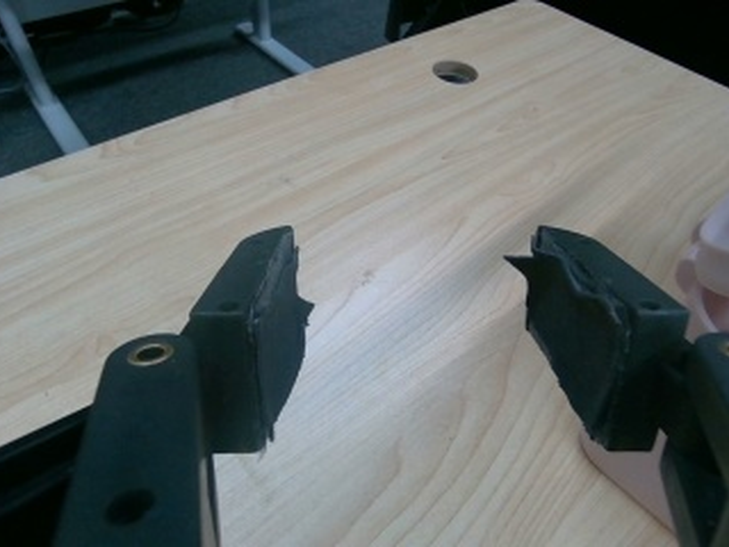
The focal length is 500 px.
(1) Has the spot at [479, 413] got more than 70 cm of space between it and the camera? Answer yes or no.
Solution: no
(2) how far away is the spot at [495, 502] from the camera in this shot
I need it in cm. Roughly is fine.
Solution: 25 cm
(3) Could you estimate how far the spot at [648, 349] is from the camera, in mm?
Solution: 74 mm
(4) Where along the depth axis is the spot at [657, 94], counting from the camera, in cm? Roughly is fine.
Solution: 53 cm
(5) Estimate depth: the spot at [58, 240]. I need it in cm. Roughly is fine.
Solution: 34 cm
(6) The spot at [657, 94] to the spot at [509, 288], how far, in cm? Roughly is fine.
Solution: 36 cm
